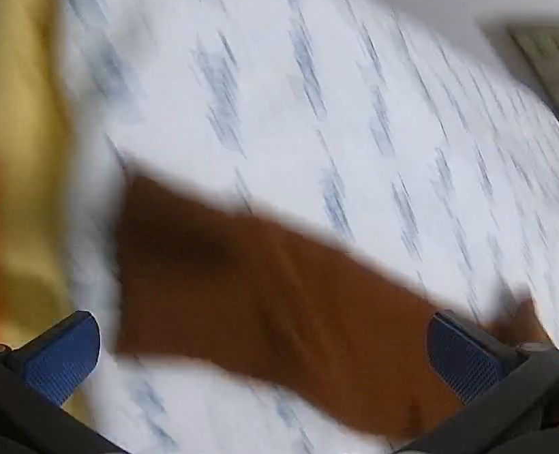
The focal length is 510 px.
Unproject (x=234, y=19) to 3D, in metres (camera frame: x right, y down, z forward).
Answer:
(-0.020, -0.093, 0.216)

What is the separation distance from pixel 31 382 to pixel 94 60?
11.1cm

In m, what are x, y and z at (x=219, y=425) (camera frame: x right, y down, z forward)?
(-0.022, 0.074, 0.180)

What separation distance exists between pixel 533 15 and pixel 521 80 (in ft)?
0.529

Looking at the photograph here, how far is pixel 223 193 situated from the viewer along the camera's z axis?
0.201 metres

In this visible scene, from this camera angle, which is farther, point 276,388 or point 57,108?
point 276,388

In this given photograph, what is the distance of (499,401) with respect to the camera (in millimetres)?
77

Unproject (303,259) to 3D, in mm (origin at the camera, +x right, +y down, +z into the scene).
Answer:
(11, 15, 232)

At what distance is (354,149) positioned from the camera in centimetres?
27.7

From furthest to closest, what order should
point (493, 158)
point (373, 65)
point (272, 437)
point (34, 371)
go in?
point (493, 158)
point (373, 65)
point (272, 437)
point (34, 371)

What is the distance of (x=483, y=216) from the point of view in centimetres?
38.6

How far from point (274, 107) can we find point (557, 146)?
2.181 feet

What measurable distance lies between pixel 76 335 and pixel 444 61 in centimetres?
43.0

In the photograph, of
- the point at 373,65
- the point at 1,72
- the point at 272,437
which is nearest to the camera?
the point at 1,72

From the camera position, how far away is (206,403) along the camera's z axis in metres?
0.178

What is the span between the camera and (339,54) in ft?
0.920

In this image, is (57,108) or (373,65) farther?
(373,65)

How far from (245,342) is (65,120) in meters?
0.107

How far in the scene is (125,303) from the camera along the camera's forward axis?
0.526 feet

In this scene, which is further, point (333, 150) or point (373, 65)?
point (373, 65)

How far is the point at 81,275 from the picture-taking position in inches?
5.97

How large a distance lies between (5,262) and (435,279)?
10.14 inches

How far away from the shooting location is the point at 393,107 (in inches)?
12.38
